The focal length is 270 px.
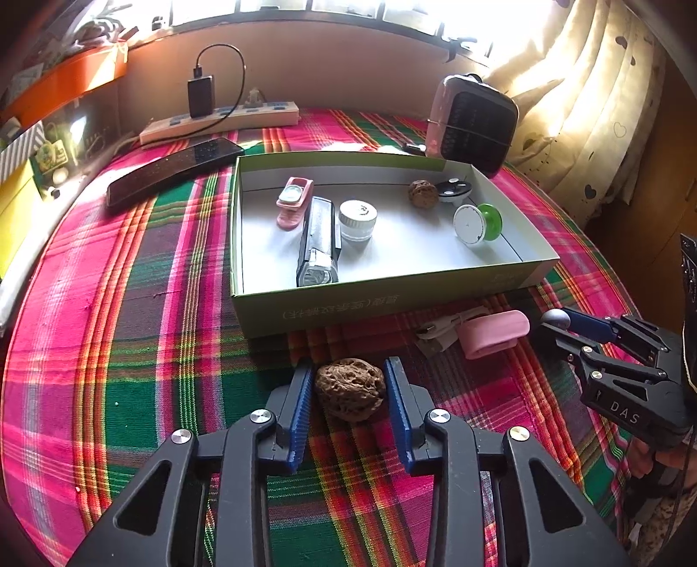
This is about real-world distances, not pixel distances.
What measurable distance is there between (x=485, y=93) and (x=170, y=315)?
380mm

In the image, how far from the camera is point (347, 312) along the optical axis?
5.38 inches

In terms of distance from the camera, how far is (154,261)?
0.505 feet

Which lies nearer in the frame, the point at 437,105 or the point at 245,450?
the point at 245,450

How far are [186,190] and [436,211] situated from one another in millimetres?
239

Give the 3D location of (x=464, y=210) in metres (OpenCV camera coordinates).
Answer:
(0.096, -0.071, 0.199)

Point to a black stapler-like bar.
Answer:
(318,240)

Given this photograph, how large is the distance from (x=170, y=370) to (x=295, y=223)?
0.420ft

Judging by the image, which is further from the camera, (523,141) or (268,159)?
(523,141)

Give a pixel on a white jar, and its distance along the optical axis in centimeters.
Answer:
[357, 218], 17.6 centimeters

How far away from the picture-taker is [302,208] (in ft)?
0.609

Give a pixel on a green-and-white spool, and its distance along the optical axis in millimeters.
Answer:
(477, 223), 191 millimeters

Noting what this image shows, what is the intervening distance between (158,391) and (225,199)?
0.540 ft

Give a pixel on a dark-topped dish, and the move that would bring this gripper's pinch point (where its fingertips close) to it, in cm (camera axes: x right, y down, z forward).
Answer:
[453,190], offset (10.3, -13.9, 10.5)

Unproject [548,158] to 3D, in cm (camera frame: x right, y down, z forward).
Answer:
(57.3, -39.5, 53.4)

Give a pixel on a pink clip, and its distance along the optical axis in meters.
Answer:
(294, 201), 0.173 meters

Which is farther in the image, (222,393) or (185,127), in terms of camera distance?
(185,127)

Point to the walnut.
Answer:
[350, 388]

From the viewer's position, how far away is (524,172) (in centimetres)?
60.1

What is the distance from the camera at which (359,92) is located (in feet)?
1.432

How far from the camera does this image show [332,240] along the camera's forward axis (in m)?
0.148

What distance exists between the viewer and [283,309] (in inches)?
4.68

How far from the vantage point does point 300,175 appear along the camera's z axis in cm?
21.4
